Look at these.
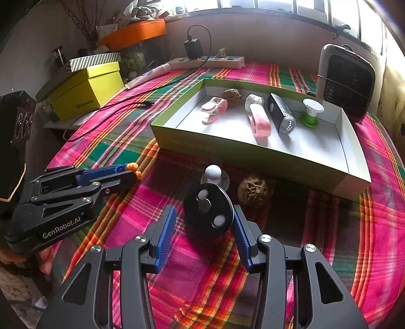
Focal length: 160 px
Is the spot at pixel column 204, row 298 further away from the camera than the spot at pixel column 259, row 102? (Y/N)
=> N
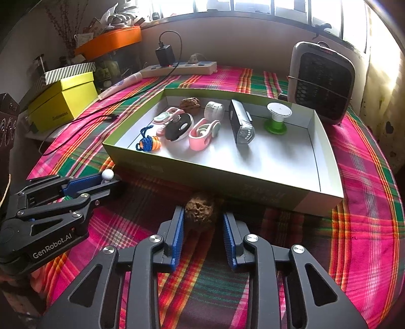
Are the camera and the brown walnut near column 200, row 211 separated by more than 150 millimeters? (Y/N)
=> N
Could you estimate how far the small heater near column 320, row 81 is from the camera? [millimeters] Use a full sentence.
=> In camera coordinates, the small heater near column 320, row 81 has a depth of 158 millimeters.
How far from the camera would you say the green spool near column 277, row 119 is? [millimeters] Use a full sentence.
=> Along the camera's viewing axis, the green spool near column 277, row 119 is 174 millimeters out.
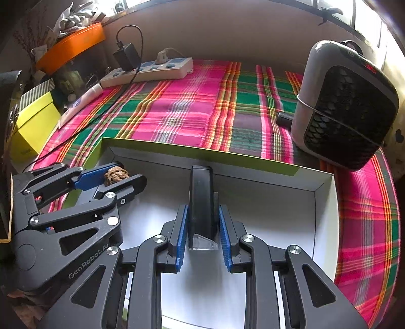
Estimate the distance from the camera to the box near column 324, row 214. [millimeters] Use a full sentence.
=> Along the camera's viewing axis, the box near column 324, row 214 is 101 millimeters out.
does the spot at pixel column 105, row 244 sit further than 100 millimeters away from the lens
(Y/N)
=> N
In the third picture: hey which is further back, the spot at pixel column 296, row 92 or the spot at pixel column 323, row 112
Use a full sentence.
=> Of the spot at pixel column 296, row 92 and the spot at pixel column 323, row 112, the one farther from the camera is the spot at pixel column 296, row 92.
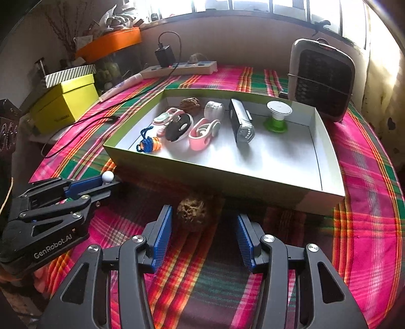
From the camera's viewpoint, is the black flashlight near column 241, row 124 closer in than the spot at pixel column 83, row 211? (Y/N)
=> N
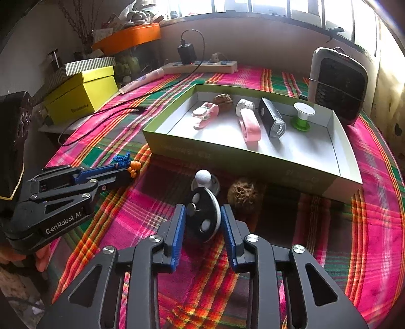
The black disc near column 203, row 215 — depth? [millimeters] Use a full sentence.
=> From the viewpoint of this photo, the black disc near column 203, row 215 is 108 millimeters away.
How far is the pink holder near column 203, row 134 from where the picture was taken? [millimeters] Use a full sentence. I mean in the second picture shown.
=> The camera is separated from the pink holder near column 203, row 134 by 169 millimeters.
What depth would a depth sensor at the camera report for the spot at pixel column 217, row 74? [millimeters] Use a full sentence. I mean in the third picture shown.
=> The spot at pixel column 217, row 74 appears at a camera distance of 277 millimeters.
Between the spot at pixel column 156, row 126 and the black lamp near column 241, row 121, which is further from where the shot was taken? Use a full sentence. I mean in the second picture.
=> Between the black lamp near column 241, row 121 and the spot at pixel column 156, row 126, the object deeper in the scene is the spot at pixel column 156, row 126.
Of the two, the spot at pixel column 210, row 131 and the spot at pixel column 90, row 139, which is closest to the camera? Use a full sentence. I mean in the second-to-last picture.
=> Checking the spot at pixel column 210, row 131 against the spot at pixel column 90, row 139, the one with less depth is the spot at pixel column 210, row 131.
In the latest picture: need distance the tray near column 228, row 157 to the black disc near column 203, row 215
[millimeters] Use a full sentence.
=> The distance of the tray near column 228, row 157 from the black disc near column 203, row 215 is about 58 millimeters.
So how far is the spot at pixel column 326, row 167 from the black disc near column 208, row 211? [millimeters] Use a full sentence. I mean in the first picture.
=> Measured in 3D, the distance from the spot at pixel column 326, row 167 to the black disc near column 208, row 211 is 104 millimeters.
